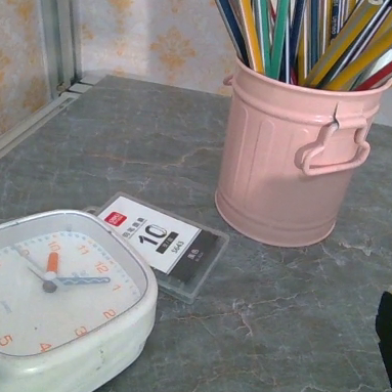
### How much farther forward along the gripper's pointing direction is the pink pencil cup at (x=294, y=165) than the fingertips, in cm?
14.6 cm

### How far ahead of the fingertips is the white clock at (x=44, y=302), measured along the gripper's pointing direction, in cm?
6.8 cm

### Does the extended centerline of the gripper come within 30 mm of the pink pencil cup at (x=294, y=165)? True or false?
false

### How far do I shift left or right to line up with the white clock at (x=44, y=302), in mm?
60 mm left

